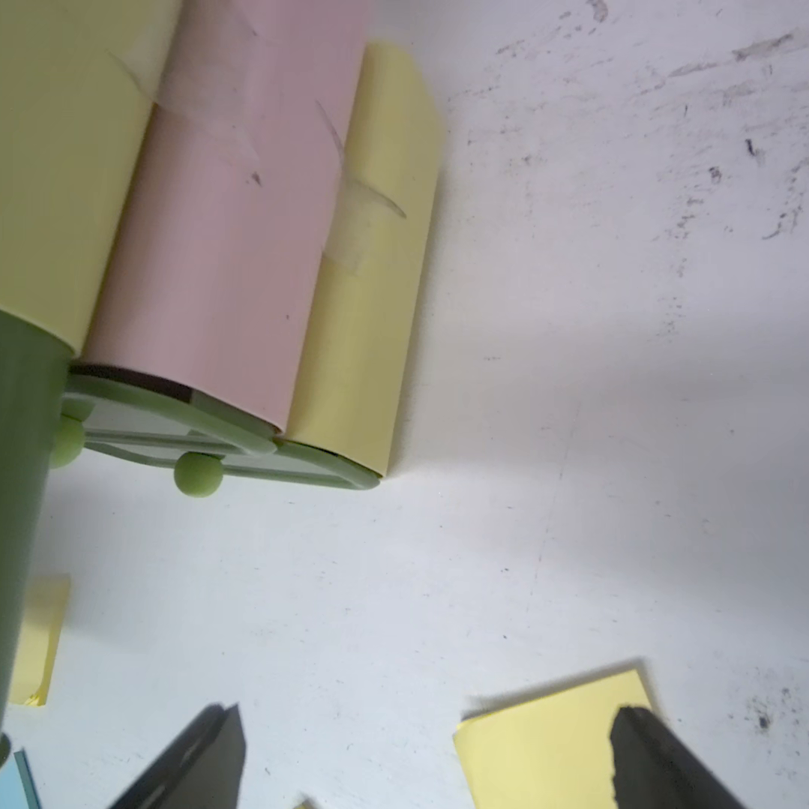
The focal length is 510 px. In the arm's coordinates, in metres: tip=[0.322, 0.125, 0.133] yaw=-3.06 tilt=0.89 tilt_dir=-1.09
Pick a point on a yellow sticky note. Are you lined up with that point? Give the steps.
Yellow sticky note: at (537, 760)
Where the gripper would land if it went straight down: (554, 682)
Gap right in the image ≈ -0.008 m
Gap up in the image ≈ -0.026 m
Image right, in the arm's axes = (cos(yaw), sin(yaw)) = (cos(-3.06), sin(-3.06)) = (-0.997, -0.082)
Image up, in the arm's axes = (-sin(yaw), cos(yaw)) = (0.082, -0.997)
Move = gap right · image right + gap up · image up = -0.008 · (-0.997, -0.082) + (-0.026) · (0.082, -0.997) = (0.006, 0.027) m
Goal = tip + move = (0.322, 0.125) + (0.006, 0.027) = (0.328, 0.152) m
Distance to move = √(0.006² + 0.027²) = 0.028 m
Lined up (within 0.02 m)? 0.028 ≥ 0.02, so no
